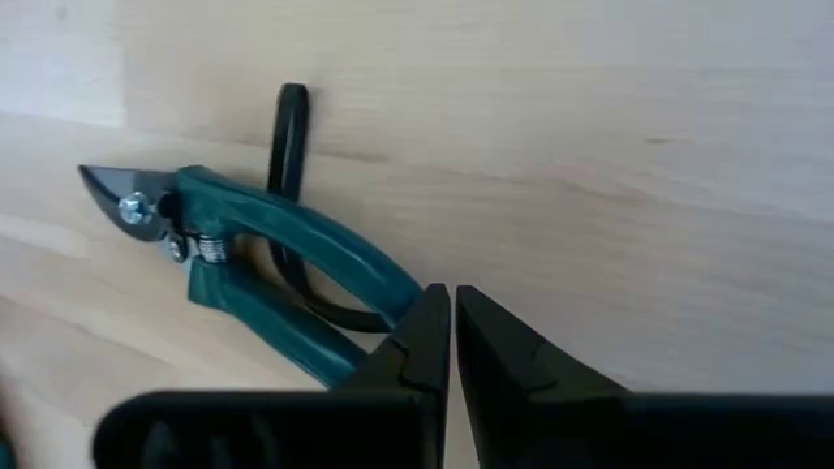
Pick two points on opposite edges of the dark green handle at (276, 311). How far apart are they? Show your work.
Actual size ≈ 1.4 cm
Endpoints: (261, 336), (286, 297)
Apparent size = √((286 − 261)² + (336 − 297)²) = 46 px
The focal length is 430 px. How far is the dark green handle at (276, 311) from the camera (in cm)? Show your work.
Distance from the camera = focal length × actual size ÷ apparent size = 430 × 1.4 ÷ 46 = 13.1 cm
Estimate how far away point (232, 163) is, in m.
0.146
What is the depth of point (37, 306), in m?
0.201
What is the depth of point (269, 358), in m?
0.151
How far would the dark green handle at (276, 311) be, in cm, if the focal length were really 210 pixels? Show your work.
Distance from the camera = focal length × actual size ÷ apparent size = 210 × 1.4 ÷ 46 = 6.4 cm
